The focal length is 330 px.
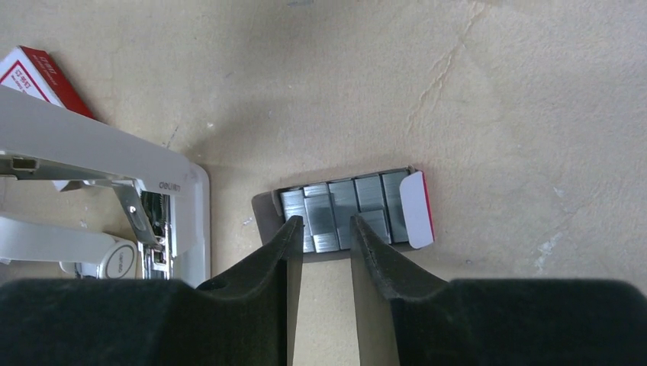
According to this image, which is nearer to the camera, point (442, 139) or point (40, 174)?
point (40, 174)

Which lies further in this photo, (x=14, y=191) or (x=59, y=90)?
(x=14, y=191)

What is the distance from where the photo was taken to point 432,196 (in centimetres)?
16.3

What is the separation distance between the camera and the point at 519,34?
0.475 feet

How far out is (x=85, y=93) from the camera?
18.4 centimetres

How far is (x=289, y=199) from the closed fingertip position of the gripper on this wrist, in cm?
2.8

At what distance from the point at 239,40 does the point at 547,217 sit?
17.3 cm

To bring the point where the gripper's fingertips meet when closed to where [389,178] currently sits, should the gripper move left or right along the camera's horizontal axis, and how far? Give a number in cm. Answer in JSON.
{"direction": "right", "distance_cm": 3.0}

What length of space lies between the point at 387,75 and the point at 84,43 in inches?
6.50

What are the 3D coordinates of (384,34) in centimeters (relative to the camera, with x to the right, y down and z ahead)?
(2.5, -7.2, 15.4)

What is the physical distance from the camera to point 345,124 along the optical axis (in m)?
0.164

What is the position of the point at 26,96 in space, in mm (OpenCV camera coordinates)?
(-79, -24, 85)

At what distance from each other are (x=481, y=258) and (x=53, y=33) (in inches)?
10.21

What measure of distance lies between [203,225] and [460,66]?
0.150 meters

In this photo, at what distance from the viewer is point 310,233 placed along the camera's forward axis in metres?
0.169

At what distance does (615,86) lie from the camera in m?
0.142

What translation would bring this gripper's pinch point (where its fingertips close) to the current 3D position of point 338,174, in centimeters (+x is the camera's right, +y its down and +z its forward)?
(0.6, -2.2, 1.9)

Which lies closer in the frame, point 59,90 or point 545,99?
point 545,99

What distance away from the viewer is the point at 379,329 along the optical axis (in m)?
0.066

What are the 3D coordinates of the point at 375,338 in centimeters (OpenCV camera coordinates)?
(1.0, 3.2, 7.1)

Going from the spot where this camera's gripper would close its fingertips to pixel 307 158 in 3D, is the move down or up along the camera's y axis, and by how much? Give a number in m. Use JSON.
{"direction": "up", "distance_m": 0.030}

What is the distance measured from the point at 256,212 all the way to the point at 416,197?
82 mm

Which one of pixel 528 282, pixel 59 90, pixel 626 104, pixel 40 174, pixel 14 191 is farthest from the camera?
pixel 14 191

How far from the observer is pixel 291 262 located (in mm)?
104

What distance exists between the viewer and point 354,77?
0.522 ft

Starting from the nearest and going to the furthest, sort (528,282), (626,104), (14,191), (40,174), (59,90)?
(528,282) < (40,174) < (626,104) < (59,90) < (14,191)
